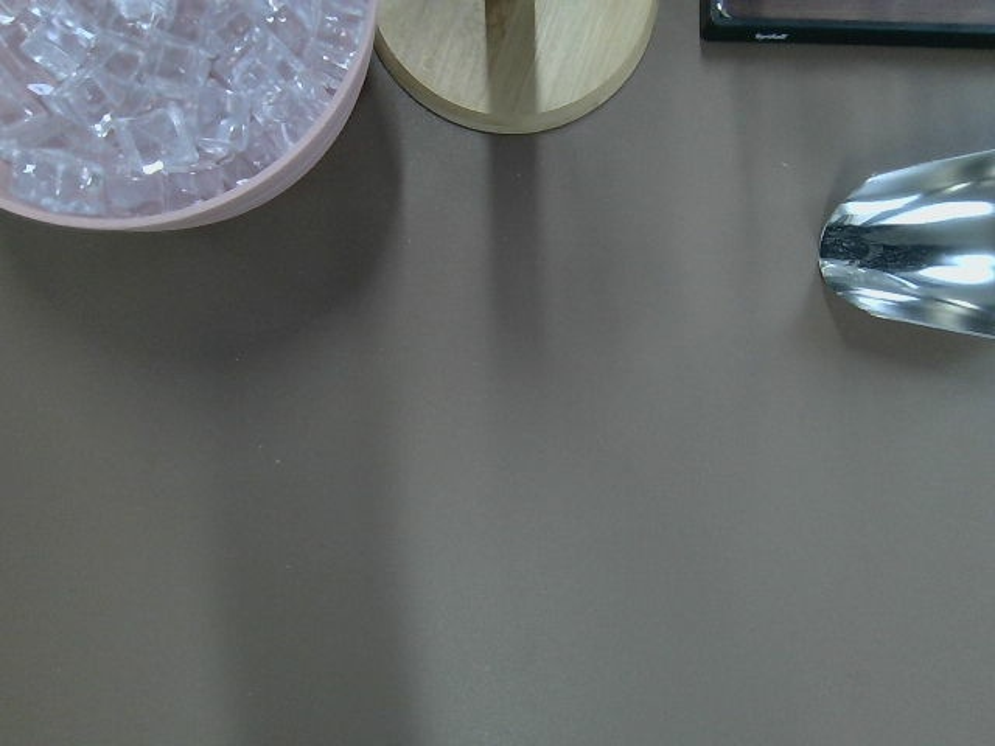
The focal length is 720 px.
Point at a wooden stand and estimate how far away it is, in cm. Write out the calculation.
Position in the image: (499, 66)
Edges: (386, 66), (636, 66)
Size in the image = 636 − 386 = 250 px
Physical size ≈ 12.8 cm
Depth = focal length × physical size ÷ size in the image = 720 × 12.8 ÷ 250 = 36.9 cm
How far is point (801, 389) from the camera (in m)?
0.372
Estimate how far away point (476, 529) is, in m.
0.364
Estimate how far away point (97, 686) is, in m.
0.355
